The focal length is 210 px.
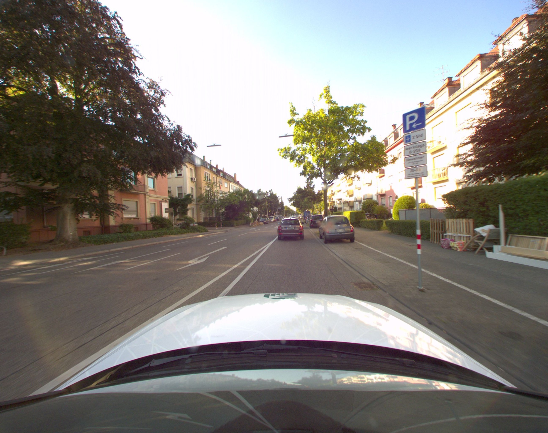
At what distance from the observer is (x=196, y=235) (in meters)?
21.7

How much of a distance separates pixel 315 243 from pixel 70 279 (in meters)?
9.76

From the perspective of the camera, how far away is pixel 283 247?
10.2m

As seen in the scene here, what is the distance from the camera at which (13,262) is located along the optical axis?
10.2 metres

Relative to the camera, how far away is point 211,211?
36177mm

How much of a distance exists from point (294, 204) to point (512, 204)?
195ft

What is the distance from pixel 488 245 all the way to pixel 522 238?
0.83 metres

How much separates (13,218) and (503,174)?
2938cm

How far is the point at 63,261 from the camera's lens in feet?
32.0

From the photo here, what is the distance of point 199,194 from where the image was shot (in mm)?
39490

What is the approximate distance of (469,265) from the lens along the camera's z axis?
5.51m

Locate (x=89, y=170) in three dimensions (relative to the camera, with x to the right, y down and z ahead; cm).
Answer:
(-1008, -234, 1095)

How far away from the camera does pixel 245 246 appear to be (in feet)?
35.4

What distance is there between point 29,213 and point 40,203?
360 centimetres

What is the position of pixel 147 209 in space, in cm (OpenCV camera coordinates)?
(-1621, -76, 2552)

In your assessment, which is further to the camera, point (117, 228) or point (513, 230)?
point (117, 228)

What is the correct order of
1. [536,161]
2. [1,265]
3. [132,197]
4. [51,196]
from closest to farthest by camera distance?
[536,161] → [1,265] → [51,196] → [132,197]

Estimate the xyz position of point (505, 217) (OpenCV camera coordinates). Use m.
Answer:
(7.01, 0.07, 6.32)

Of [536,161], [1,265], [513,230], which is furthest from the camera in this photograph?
[1,265]

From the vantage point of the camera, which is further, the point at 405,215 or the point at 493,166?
the point at 405,215

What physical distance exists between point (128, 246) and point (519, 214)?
18.9 metres

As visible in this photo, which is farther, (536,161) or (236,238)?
(236,238)

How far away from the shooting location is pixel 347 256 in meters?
7.56
